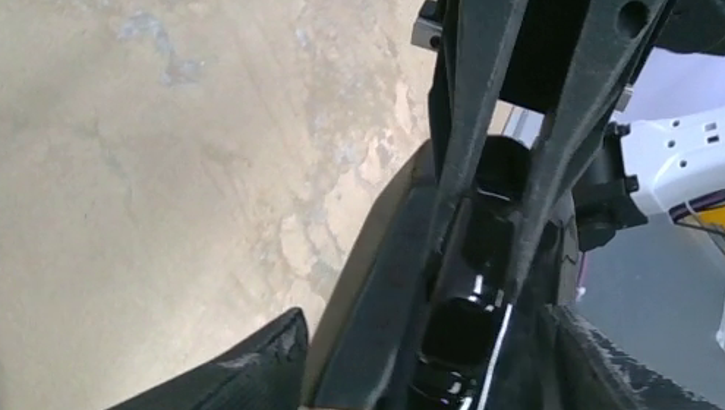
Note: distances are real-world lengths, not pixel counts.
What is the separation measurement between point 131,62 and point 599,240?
1.176 feet

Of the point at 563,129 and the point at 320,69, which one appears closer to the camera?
the point at 563,129

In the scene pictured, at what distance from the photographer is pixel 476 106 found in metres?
0.163

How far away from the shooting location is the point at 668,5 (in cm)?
15.6

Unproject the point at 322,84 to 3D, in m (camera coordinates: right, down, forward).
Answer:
(-0.029, -0.096, 0.516)

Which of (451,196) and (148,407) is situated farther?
(451,196)

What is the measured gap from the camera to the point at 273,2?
51.2 cm

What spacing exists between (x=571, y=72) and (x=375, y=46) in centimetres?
42.5

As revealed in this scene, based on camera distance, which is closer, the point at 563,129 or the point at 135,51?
the point at 563,129

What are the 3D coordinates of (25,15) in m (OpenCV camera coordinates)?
(-0.189, -0.108, 0.396)

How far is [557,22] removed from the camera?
0.186 metres

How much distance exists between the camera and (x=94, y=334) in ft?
1.183

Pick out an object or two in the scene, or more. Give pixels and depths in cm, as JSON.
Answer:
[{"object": "mug", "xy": [482, 338], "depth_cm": 15.1}]

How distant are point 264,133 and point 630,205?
0.275m

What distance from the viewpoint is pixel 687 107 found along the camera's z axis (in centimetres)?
73.6

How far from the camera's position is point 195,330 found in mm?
392

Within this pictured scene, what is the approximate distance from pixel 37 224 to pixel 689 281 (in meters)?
0.735

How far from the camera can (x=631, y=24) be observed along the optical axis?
15.4cm
